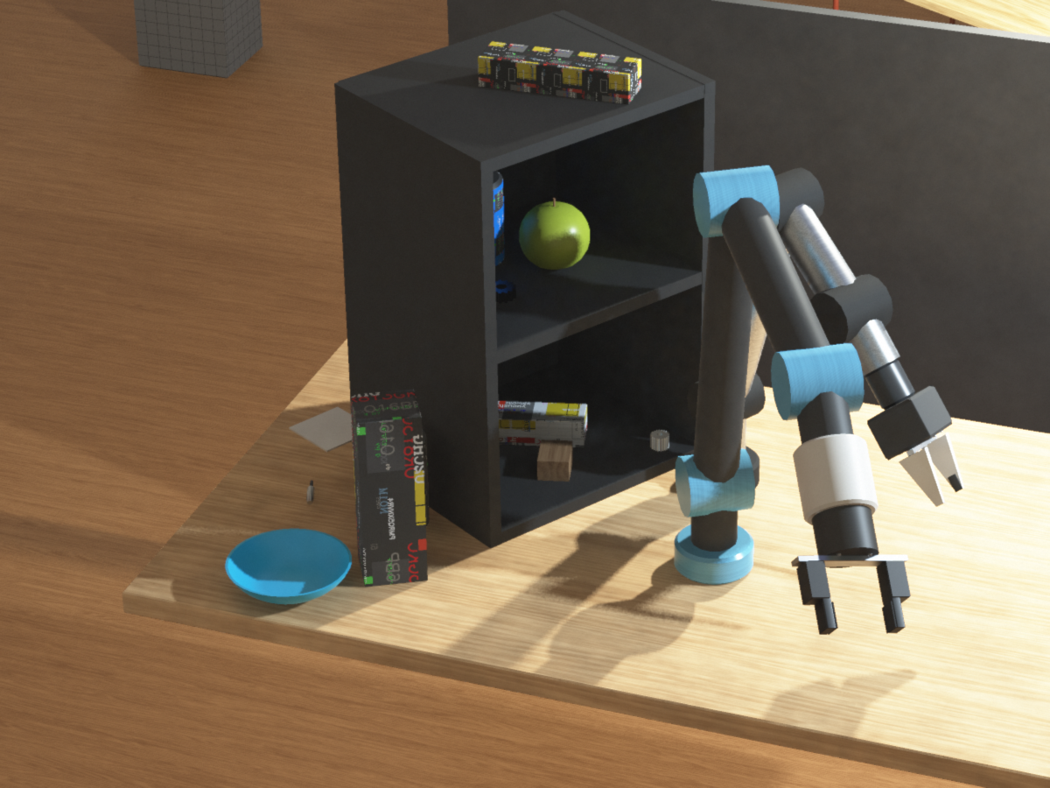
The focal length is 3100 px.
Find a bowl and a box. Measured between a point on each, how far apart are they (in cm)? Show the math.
Bowl: pixel (289, 565), depth ≈ 357.5 cm
Box: pixel (389, 487), depth ≈ 347.9 cm
Difference across the image ≈ 15.2 cm
Depth difference = 357.5 - 347.9 = 9.6 cm
Straight-line distance = sqrt(difference across the image^2 + depth difference^2) = sqrt(15.2^2 + 9.6^2) = 18.0 cm
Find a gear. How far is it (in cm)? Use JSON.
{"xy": [660, 440], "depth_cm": 375.6}
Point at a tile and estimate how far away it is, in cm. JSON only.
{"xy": [326, 429], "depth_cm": 384.9}
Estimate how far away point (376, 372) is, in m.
3.69
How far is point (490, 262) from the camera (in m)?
3.43
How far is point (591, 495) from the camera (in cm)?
368.0
